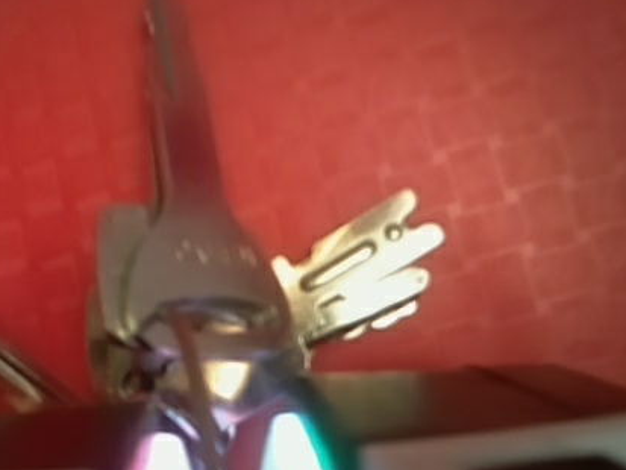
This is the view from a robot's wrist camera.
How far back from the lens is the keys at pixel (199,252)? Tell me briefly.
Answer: It's about 6.1cm away.
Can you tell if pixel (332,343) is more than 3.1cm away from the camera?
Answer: Yes.
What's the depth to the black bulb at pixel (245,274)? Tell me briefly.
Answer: I can't tell, because I don't see any black bulb.
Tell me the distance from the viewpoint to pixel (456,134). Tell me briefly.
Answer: Pixel (456,134) sits about 7.9cm away.
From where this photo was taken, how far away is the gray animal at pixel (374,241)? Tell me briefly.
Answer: This photo doesn't show any gray animal.
